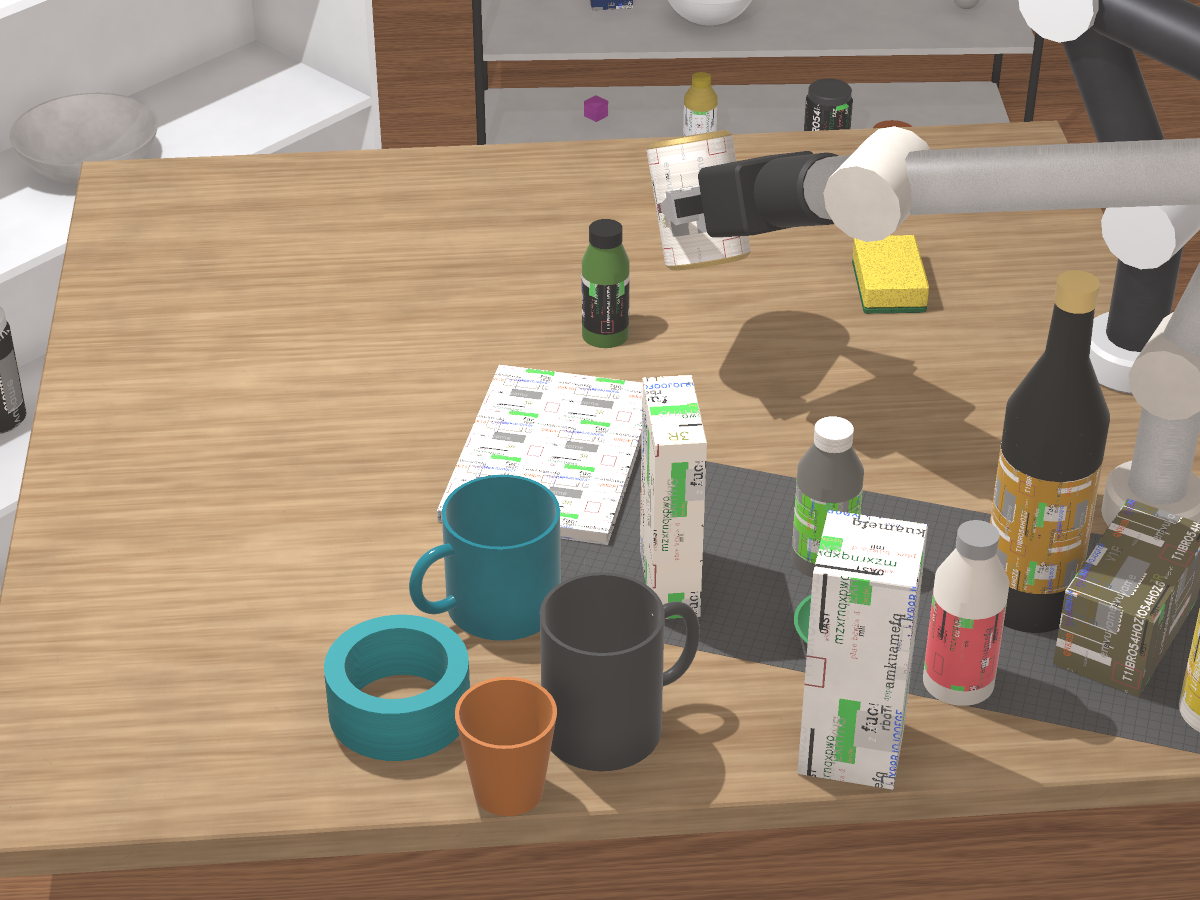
Operator: Judging from the image, how far is the cup at (506,724) from the box at (860,647)?
Robot: 0.26 m
Operator: Please tell me the depth of the cup at (506,724) as seen from the camera.
Robot: 1.62 m
Operator: Does the sponge at (890,275) lie beyond 0.85 m of the camera?
Robot: Yes
Operator: Under 1 m from the camera, the box at (860,647)?
Robot: No
Operator: What is the depth value of the point at (825,657)?
Robot: 1.56 m
Operator: Looking at this photo, what's the depth of the point at (447,644)?
Robot: 1.67 m
Operator: At what distance from the camera does the point at (413,664) appear?
Robot: 1.71 m
Operator: camera to the point at (191,329) distance pls
Robot: 2.08 m
